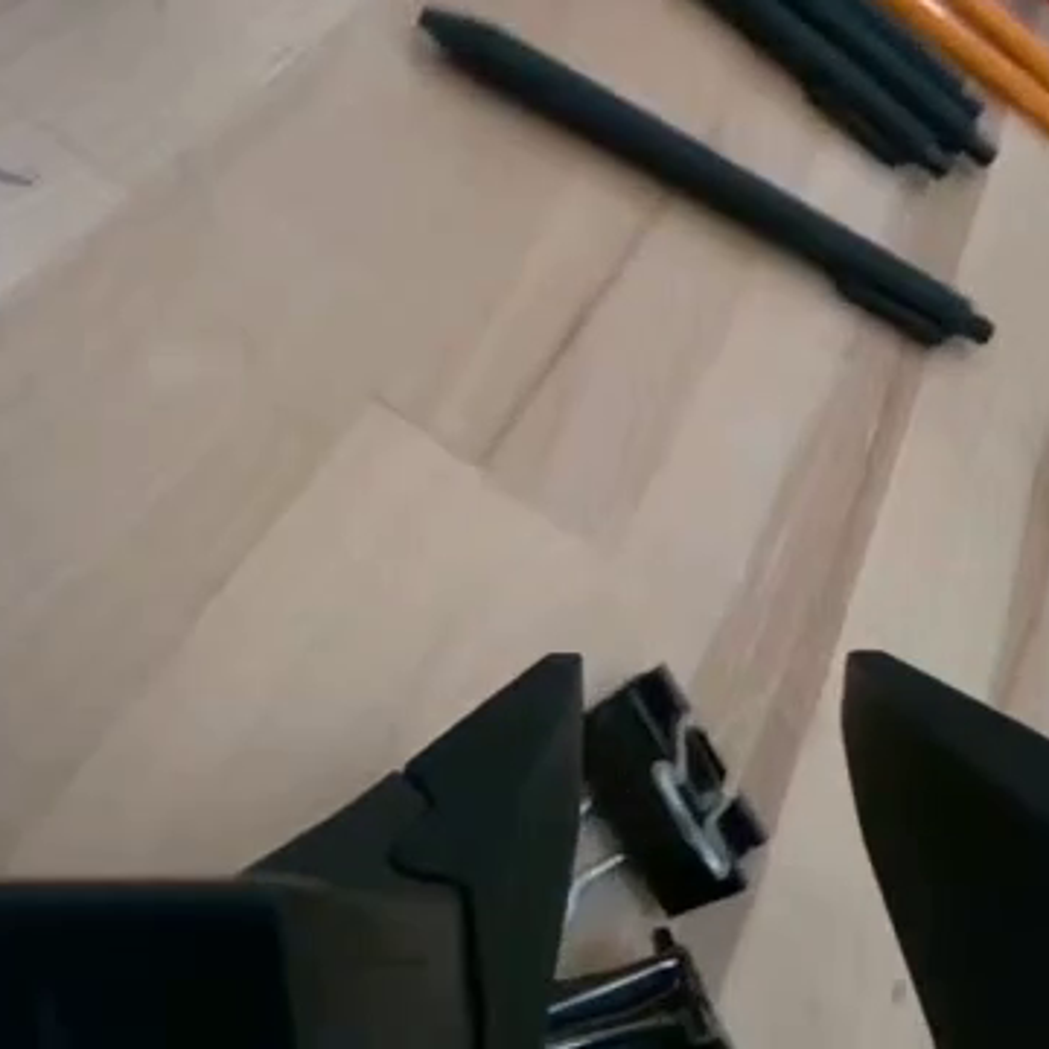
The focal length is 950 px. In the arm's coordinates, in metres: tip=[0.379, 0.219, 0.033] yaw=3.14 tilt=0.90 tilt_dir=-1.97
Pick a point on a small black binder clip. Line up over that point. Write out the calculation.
Small black binder clip: pixel (668, 788)
Where the gripper would land: (568, 757)
Error right in the picture ≈ 0.012 m
Error up in the picture ≈ -0.005 m
Picture right, in the arm's axes = (cos(yaw), sin(yaw)) = (cos(3.14), sin(3.14)) = (-1.000, 0.002)
Picture up, in the arm's axes = (-sin(yaw), cos(yaw)) = (-0.002, -1.000)
Move = error right × picture right + error up × picture up = 0.012 × (-1.000, 0.002) + (-0.005) × (-0.002, -1.000) = (-0.012, 0.005) m
Goal = tip + move = (0.379, 0.219) + (-0.012, 0.005) = (0.367, 0.224) m
Length of the move = √((-0.012)² + 0.005²) = 0.013 m
Lined up before moving (within 0.02 m)? 0.013 < 0.02, so yes
